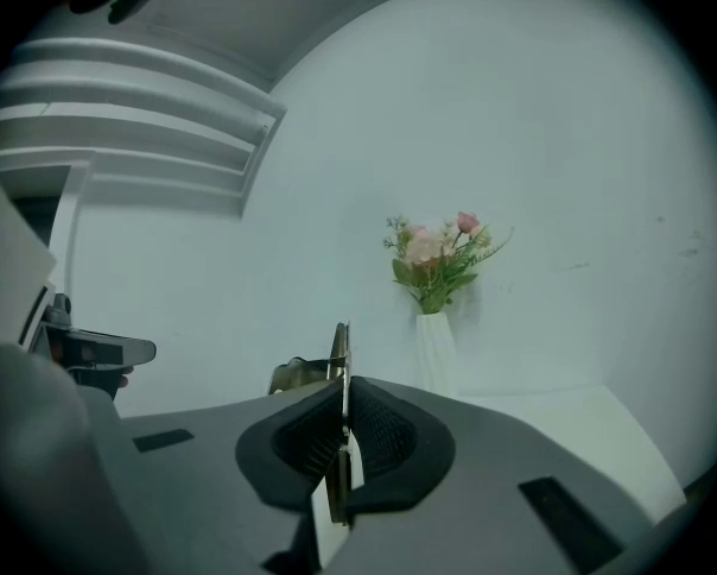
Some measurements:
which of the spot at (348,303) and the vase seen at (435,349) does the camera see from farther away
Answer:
the spot at (348,303)
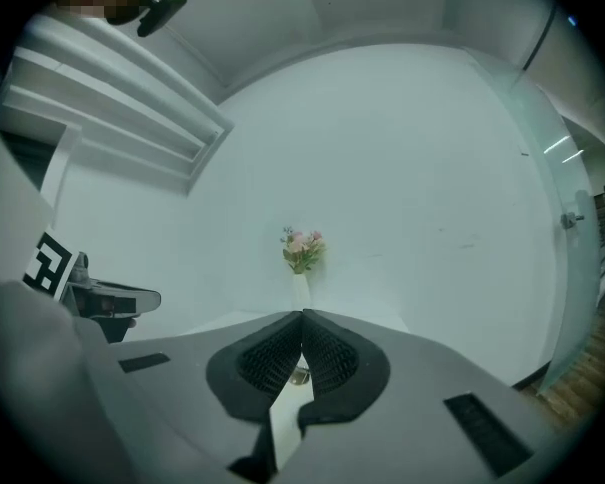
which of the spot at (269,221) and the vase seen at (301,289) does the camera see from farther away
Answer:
the spot at (269,221)
